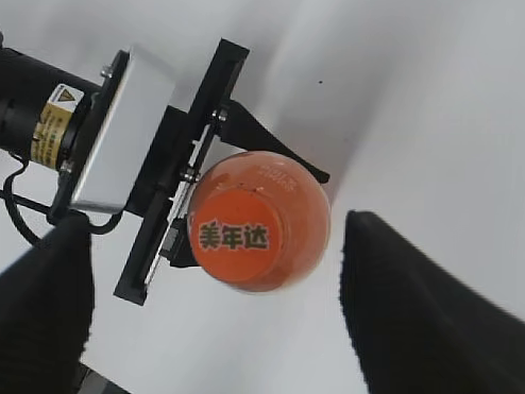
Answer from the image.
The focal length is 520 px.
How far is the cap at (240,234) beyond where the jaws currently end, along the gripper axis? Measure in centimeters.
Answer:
3.6cm
